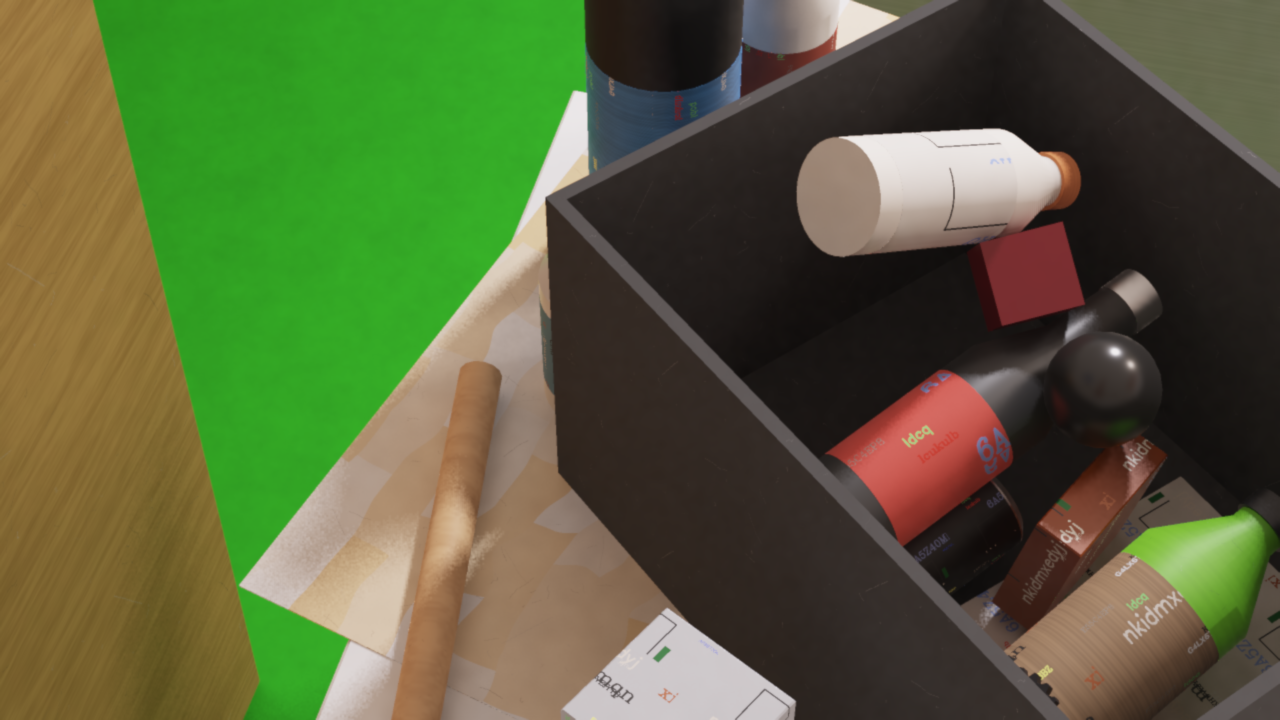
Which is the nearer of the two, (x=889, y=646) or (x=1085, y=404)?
(x=889, y=646)

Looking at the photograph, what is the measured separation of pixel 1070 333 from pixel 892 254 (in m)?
0.183

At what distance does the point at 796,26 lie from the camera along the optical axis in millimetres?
1283

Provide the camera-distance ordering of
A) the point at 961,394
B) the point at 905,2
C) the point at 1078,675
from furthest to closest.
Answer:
the point at 905,2 > the point at 961,394 > the point at 1078,675

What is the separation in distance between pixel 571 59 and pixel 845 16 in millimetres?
1291

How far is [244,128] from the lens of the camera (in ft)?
8.787

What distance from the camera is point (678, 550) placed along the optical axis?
1.145 meters

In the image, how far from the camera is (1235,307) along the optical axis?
115.3 centimetres

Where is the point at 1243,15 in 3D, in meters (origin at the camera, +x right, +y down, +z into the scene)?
(0.446, -0.254, 1.647)

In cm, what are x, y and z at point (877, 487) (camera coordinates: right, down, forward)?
(11.6, 6.2, 109.0)

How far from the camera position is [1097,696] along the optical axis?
1034mm

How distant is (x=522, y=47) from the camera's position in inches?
109.08

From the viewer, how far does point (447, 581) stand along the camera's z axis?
3.836 feet

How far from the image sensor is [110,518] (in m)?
1.728

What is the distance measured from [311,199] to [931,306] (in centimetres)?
140.4

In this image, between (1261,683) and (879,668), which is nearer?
(1261,683)

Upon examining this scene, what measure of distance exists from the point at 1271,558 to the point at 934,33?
1.104 ft
